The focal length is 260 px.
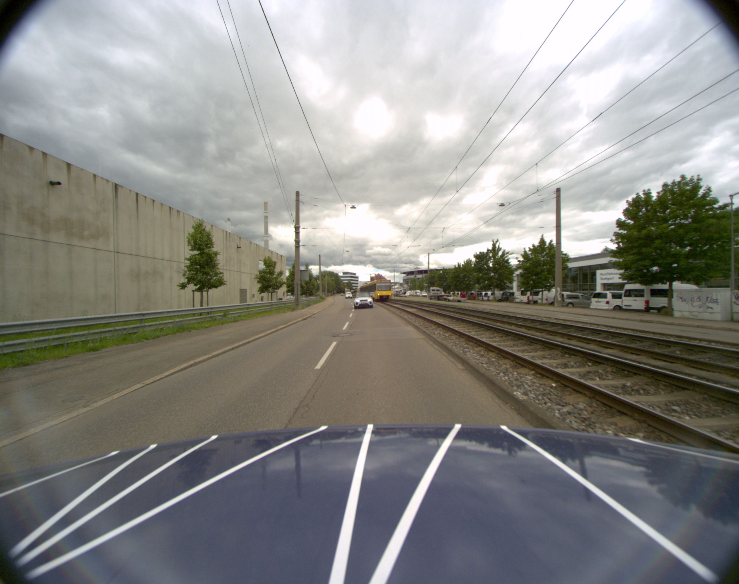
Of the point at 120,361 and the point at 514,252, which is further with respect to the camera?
the point at 514,252

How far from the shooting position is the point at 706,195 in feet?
50.4

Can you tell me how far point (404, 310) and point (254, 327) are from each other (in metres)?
11.9

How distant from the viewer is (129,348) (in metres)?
7.97

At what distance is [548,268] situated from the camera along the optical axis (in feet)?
90.6

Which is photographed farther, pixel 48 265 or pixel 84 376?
pixel 48 265

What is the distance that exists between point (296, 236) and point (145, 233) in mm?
10824

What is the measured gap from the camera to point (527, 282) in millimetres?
29886

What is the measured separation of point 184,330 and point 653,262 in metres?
26.0

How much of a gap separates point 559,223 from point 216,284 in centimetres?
2850

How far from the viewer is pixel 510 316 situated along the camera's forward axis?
1428 cm

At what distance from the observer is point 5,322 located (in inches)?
374

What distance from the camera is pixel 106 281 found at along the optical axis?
13.2 m

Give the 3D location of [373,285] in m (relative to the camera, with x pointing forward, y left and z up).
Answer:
(46.25, -0.36, 1.62)

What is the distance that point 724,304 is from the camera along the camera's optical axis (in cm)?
1276

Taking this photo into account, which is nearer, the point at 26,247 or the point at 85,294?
the point at 26,247

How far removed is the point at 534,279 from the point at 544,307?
6372 mm

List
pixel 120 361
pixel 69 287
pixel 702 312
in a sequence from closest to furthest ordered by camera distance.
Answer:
pixel 120 361
pixel 69 287
pixel 702 312

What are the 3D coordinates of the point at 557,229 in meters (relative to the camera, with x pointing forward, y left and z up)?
(24.00, -17.26, 5.99)

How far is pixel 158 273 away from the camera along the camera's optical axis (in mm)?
16457

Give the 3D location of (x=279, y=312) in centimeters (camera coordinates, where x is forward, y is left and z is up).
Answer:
(2084, 735, -140)

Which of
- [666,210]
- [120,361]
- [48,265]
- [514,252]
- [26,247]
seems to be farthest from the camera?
[514,252]

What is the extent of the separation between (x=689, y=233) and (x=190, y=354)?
27.3 meters
